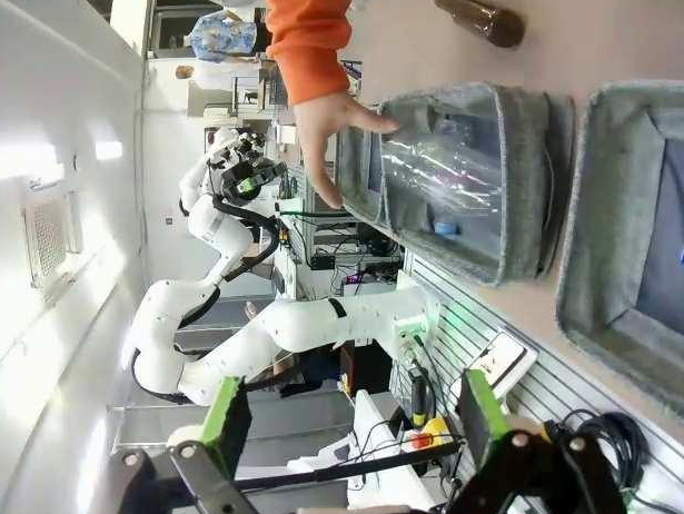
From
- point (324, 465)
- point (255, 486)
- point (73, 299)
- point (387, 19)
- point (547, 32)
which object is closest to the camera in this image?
point (547, 32)

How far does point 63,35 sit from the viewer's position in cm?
249.8

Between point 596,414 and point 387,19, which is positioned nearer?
point 596,414

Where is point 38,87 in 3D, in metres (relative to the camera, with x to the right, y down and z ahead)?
(-2.365, -1.338, 2.256)

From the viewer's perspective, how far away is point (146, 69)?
16.542 ft

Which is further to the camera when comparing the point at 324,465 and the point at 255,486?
the point at 324,465

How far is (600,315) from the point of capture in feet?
1.051

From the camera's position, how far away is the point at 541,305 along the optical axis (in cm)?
44.3

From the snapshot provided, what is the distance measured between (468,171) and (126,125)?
212.44 inches

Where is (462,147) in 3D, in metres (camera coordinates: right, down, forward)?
(0.178, -0.164, 0.563)

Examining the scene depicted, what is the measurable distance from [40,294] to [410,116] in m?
2.933

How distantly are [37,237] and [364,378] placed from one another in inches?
98.49

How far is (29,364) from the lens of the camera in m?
2.055

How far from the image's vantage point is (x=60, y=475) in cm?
216.5

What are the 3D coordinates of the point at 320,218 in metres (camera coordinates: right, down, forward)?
(-0.120, -0.218, 2.268)

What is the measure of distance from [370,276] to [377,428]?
165.7 cm

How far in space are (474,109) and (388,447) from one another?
0.863 metres

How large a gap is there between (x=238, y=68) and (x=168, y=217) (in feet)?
8.276

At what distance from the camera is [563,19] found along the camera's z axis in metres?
0.348

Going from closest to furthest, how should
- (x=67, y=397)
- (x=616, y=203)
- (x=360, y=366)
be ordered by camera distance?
1. (x=616, y=203)
2. (x=360, y=366)
3. (x=67, y=397)

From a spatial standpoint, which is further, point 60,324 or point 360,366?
point 60,324

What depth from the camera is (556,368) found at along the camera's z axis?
0.576 m

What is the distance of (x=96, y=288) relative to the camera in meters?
3.480
